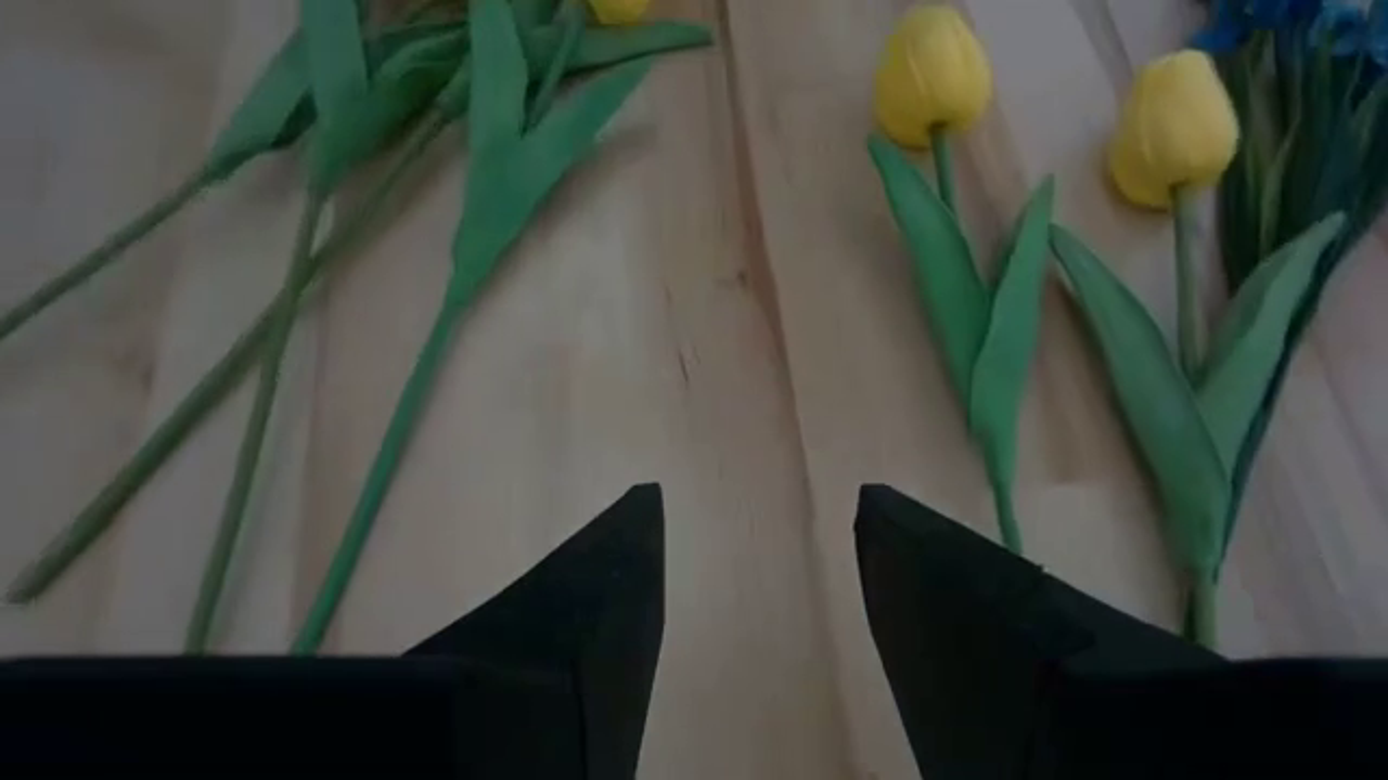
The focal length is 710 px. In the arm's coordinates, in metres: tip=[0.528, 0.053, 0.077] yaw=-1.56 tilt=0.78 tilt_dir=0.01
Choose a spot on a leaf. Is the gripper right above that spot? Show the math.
Leaf: pixel (950, 289)
Going straight down, the gripper lands at: (743, 590)
Gap right in the picture ≈ 0.063 m
Gap up in the picture ≈ 0.084 m
Picture right, in the arm's axes = (cos(yaw), sin(yaw)) = (cos(-1.56), sin(-1.56)) = (0.011, -1.000)
Picture up, in the arm's axes = (-sin(yaw), cos(yaw)) = (1.000, 0.011)
Move = gap right * picture right + gap up * picture up = 0.063 * (0.011, -1.000) + 0.084 * (1.000, 0.011) = (0.085, -0.062) m
Goal = tip + move = (0.528, 0.053) + (0.085, -0.062) = (0.613, -0.009) m
Distance to move = sqrt(0.085^2 + (-0.062)^2) = 0.105 m
Lined up (within 0.02 m)? 0.105 >= 0.02, so no
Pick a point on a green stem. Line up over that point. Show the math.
Green stem: pixel (170, 204)
Going straight down, the gripper lands at: (743, 590)
Gap right in the picture ≈ -0.176 m
Gap up in the picture ≈ 0.114 m
Picture right, in the arm's axes = (cos(yaw), sin(yaw)) = (cos(-1.56), sin(-1.56)) = (0.011, -1.000)
Picture up, in the arm's axes = (-sin(yaw), cos(yaw)) = (1.000, 0.011)
Move = gap right * picture right + gap up * picture up = -0.176 * (0.011, -1.000) + 0.114 * (1.000, 0.011) = (0.112, 0.177) m
Goal = tip + move = (0.528, 0.053) + (0.112, 0.177) = (0.640, 0.230) m
Distance to move = sqrt(0.112^2 + 0.177^2) = 0.209 m
Lined up before moving (within 0.02 m)? 0.209 >= 0.02, so no
